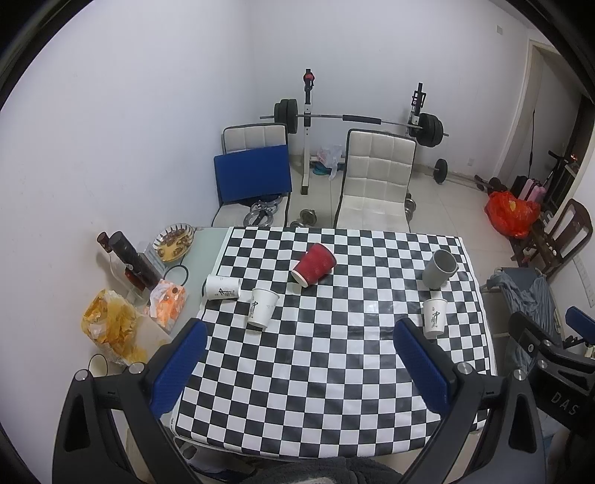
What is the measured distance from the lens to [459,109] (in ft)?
5.346

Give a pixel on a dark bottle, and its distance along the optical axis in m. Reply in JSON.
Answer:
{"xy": [130, 257], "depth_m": 0.492}

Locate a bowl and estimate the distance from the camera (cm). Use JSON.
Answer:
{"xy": [175, 242], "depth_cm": 75.5}

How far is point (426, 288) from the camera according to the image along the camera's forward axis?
0.624 m

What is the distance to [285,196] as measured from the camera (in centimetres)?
137.9

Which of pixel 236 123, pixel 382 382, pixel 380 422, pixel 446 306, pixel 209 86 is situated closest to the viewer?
pixel 380 422

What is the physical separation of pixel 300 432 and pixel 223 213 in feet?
3.924

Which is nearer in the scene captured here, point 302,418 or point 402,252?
point 302,418

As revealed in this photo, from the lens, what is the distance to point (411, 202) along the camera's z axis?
5.852 feet

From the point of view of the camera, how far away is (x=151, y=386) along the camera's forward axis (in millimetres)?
62

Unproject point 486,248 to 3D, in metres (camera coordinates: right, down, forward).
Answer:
(1.761, -0.037, 1.612)

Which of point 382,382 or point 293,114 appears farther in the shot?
point 293,114

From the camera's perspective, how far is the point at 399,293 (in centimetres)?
62.0

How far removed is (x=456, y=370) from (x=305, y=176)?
7.334 ft

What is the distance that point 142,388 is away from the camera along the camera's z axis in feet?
0.198

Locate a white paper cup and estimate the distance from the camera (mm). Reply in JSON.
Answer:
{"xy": [222, 287], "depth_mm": 590}

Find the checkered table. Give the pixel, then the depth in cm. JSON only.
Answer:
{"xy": [335, 365], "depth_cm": 50.8}

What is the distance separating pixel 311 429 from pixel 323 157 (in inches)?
89.40

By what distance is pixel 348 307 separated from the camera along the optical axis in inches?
23.81

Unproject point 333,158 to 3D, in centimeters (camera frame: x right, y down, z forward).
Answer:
(35.2, -96.4, 218.0)

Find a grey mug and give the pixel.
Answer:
(440, 267)

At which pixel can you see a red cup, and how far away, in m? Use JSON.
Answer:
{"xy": [314, 263], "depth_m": 0.618}

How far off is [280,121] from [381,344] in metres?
1.757
